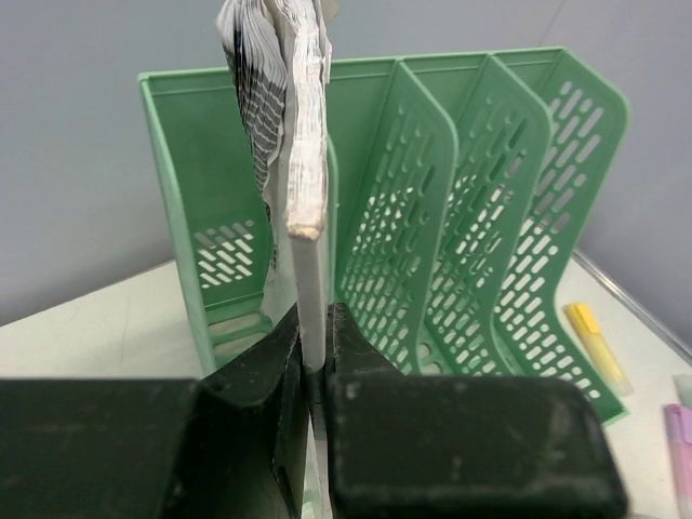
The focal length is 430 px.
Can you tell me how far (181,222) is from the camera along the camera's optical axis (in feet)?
0.65

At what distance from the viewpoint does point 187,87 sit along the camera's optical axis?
23.5cm

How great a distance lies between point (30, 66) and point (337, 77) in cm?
19.8

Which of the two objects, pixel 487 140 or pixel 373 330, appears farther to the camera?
pixel 373 330

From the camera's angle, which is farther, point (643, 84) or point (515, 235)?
point (643, 84)

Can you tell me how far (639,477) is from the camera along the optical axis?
1.388 feet

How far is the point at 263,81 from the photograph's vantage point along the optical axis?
14.2 centimetres

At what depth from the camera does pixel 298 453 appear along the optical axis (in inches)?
3.73

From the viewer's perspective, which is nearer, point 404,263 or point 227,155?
point 227,155

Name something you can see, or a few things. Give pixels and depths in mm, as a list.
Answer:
- white booklet [305, 162]: 73 mm

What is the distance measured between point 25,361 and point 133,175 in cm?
19.8

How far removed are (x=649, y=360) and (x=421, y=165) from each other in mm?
437

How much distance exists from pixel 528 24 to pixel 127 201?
20.89 inches

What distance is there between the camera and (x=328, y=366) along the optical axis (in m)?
0.09

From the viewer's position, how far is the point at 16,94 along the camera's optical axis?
27.9 centimetres

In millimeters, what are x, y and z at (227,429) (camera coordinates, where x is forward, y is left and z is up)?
(46, 12, -18)

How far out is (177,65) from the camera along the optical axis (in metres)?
0.33

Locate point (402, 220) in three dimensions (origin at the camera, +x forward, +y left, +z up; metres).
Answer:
(0.320, -0.049, 0.033)
